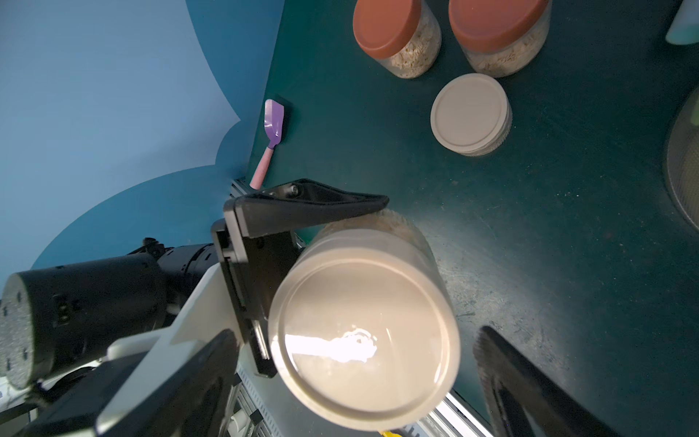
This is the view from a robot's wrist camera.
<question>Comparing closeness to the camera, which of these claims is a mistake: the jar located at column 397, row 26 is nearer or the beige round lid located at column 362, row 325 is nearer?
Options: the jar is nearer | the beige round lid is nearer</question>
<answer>the jar is nearer</answer>
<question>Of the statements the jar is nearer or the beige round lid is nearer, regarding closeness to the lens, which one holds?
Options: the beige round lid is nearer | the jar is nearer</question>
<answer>the beige round lid is nearer</answer>
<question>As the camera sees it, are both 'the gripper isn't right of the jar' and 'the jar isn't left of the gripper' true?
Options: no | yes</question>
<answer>yes</answer>
